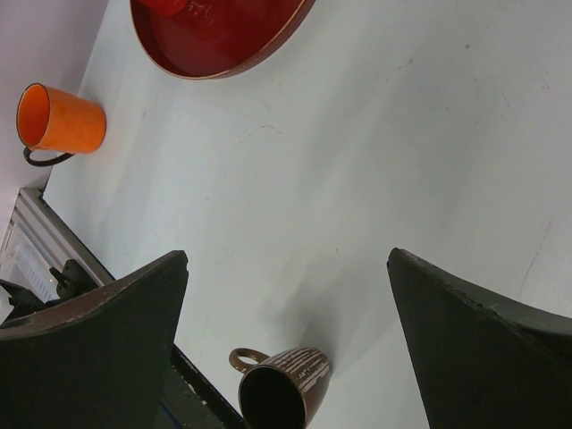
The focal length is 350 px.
how far from the brown mug are the gripper tips right now
Approx. 24.0 cm
how far from the dark red plate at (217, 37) are the gripper tips right now
Approx. 37.5 cm
